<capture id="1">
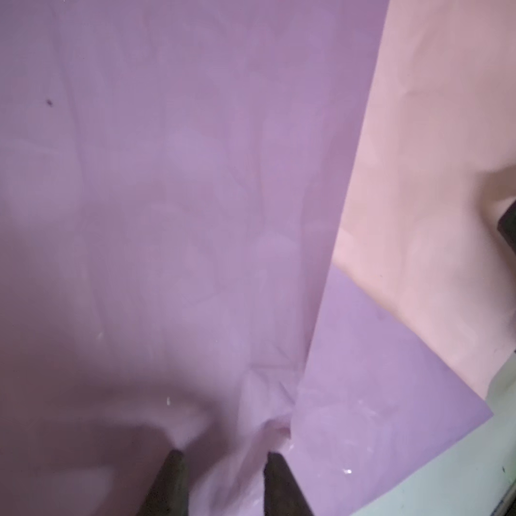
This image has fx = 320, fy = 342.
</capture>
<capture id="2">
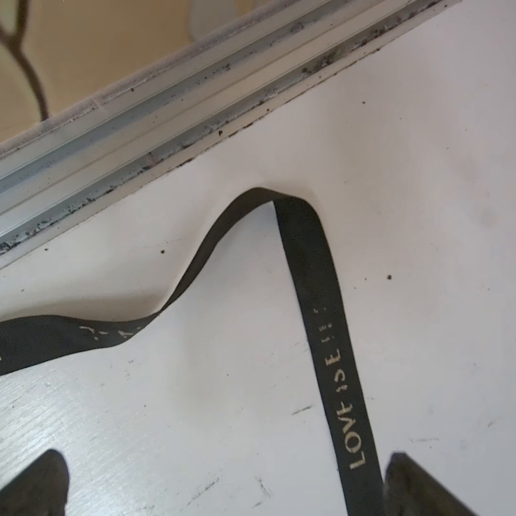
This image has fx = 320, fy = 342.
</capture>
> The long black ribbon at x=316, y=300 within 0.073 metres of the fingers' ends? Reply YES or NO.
NO
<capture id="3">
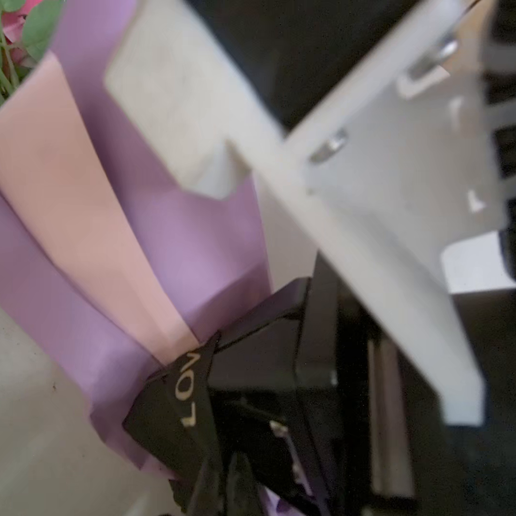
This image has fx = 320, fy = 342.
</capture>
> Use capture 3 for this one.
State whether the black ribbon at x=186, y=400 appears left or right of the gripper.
left
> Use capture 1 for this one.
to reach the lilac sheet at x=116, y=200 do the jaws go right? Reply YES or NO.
NO
